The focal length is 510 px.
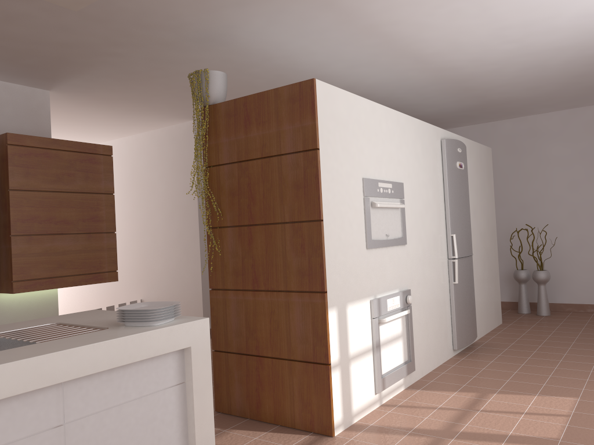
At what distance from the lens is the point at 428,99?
5.52m

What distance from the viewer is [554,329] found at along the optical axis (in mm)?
5331

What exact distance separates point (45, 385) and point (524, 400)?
2.85m

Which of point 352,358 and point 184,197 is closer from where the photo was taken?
point 352,358

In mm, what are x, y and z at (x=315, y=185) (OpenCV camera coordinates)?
(106, -206, 2880)

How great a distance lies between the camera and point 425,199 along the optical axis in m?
4.14

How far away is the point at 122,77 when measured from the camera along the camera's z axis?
4.25 metres

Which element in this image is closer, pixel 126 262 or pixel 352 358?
pixel 352 358

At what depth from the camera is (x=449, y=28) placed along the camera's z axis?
3550mm

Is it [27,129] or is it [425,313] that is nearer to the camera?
[425,313]

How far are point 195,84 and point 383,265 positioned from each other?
5.64ft

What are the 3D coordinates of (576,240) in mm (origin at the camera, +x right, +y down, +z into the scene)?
(3434, 224, 6311)

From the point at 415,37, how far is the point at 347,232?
161cm

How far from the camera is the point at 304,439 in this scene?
2828mm

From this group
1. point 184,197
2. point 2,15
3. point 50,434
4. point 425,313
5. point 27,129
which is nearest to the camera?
point 50,434

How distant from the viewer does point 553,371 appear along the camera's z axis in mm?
3871

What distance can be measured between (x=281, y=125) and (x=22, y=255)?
2.30 meters

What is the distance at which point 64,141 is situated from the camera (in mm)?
4193

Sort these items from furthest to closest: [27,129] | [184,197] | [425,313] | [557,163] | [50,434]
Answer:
1. [557,163]
2. [184,197]
3. [27,129]
4. [425,313]
5. [50,434]

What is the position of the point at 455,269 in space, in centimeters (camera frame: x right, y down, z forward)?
(137, 40, 445)

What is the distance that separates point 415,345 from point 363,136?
5.29 ft

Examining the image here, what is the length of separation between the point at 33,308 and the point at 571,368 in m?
4.31

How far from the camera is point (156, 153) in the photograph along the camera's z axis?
6265 millimetres
